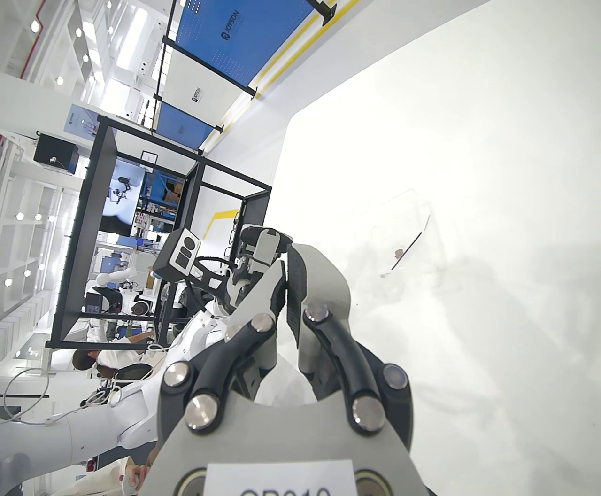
Ranking pixel (x=396, y=220) and pixel (x=204, y=25) by depth, the farther comes out as pixel (x=204, y=25).
Comparing pixel (x=473, y=130) with pixel (x=335, y=164), the nearer to the camera is pixel (x=473, y=130).
As the crow flies, pixel (x=275, y=43) to pixel (x=198, y=145) is 2756 mm.
Ranking pixel (x=275, y=43) and pixel (x=486, y=162) by depth, the farther comes out as pixel (x=275, y=43).
The estimated depth of pixel (x=198, y=145) from the camera is 4652 mm.
Going straight from pixel (x=396, y=220) to pixel (x=335, y=164) covers 205 mm.
